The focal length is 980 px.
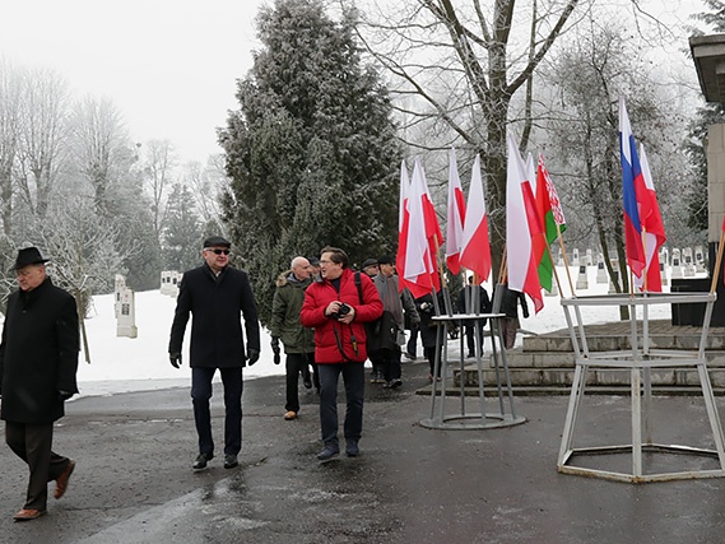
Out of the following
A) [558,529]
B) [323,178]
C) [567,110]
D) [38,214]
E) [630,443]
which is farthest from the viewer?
[38,214]

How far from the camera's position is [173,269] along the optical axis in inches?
3050

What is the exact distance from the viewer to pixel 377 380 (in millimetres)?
15031

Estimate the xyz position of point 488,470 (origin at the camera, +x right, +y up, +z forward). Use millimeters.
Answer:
(958, -1509, 7417)

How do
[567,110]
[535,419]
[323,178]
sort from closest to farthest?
[535,419], [323,178], [567,110]

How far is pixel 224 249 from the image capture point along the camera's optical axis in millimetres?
8616

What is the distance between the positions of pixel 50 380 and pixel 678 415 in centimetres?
610

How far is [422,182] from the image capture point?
9.79m

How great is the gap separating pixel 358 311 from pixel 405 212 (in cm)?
184

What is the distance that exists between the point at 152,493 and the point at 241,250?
1665 centimetres

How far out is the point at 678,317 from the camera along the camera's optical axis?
1505 cm

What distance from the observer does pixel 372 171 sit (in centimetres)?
2421

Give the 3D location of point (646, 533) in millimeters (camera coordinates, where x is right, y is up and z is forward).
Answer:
(1585, -1457, 5430)

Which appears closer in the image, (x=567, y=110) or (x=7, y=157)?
(x=567, y=110)

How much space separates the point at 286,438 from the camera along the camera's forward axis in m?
9.65

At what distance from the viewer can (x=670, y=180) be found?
98.1 ft

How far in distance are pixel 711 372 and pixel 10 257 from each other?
42.5 meters

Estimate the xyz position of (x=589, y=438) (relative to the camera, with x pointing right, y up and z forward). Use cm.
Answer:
(201, -148, 866)

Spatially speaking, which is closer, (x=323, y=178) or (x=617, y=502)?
(x=617, y=502)

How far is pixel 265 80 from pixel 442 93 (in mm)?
8447

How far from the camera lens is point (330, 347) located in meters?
8.33

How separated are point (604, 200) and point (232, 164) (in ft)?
34.2

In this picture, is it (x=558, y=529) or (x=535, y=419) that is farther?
(x=535, y=419)
